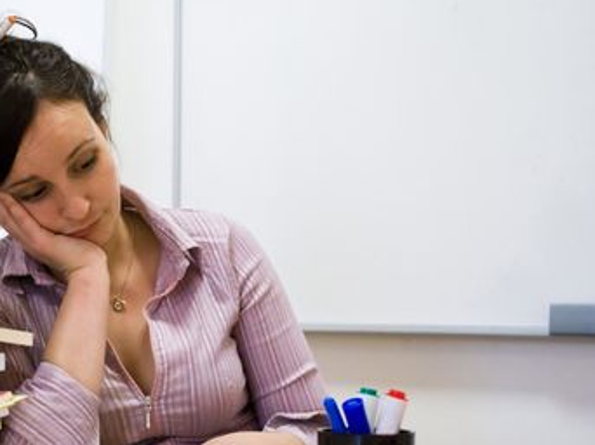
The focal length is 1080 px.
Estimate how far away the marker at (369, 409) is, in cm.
79.5
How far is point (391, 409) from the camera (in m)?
0.779
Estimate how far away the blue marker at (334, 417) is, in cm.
79.6
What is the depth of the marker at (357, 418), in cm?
78.4
